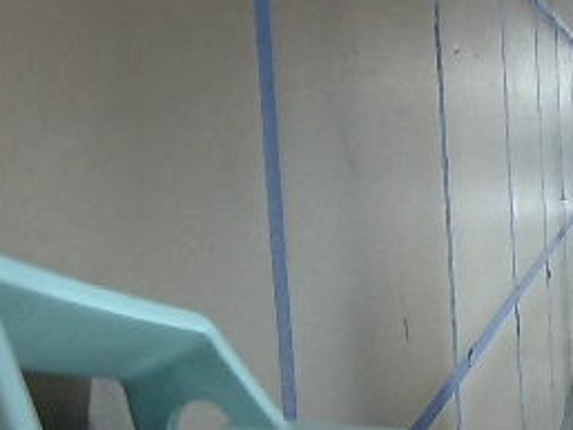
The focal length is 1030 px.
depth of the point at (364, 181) 14.4 in.
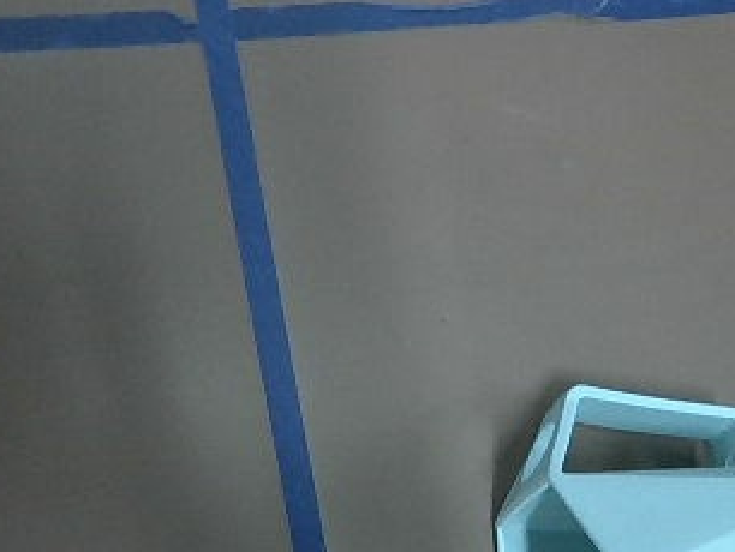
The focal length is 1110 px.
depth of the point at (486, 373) 14.3 in.
